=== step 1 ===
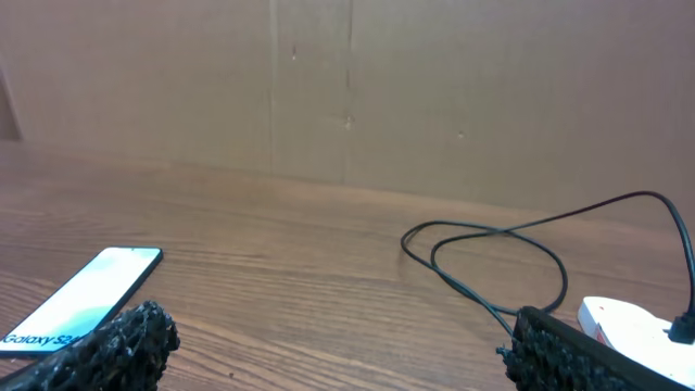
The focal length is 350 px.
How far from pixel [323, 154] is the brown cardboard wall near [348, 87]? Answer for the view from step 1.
0.129 metres.

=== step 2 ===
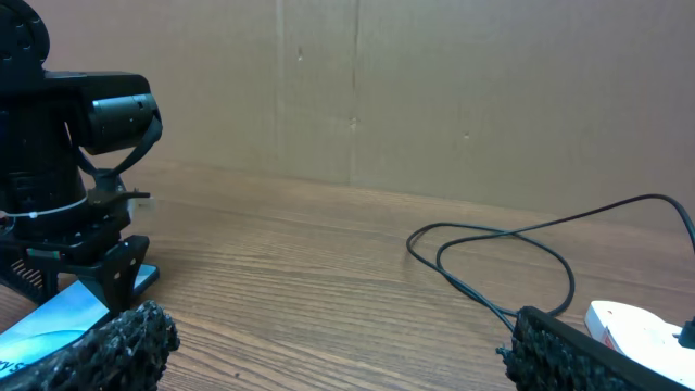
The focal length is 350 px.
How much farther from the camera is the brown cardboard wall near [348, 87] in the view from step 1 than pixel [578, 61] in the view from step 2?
0.103 metres.

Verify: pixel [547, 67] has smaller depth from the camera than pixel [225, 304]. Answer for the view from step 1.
No.

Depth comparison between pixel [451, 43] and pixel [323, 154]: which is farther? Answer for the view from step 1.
Pixel [323, 154].

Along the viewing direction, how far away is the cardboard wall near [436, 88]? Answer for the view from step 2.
0.556 metres.

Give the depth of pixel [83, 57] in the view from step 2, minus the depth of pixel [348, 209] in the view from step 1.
0.164 metres.

